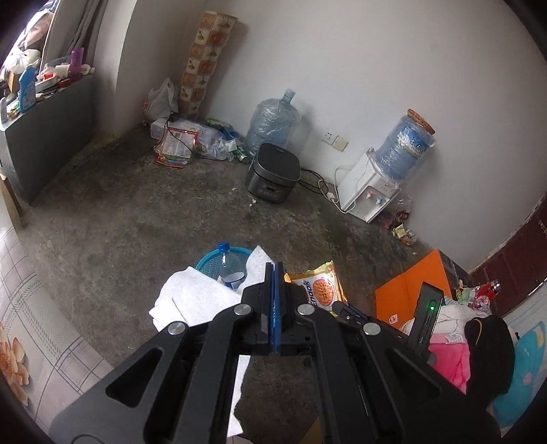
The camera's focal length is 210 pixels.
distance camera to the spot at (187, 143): 102.0 cm
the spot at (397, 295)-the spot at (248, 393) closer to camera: the spot at (248, 393)
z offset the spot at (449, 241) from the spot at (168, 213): 83.6 cm
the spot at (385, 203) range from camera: 128.1 cm
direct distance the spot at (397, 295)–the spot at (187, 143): 133.9 cm
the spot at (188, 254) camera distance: 73.6 cm
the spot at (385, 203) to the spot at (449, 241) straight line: 118.4 cm
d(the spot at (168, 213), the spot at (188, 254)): 20.8 cm
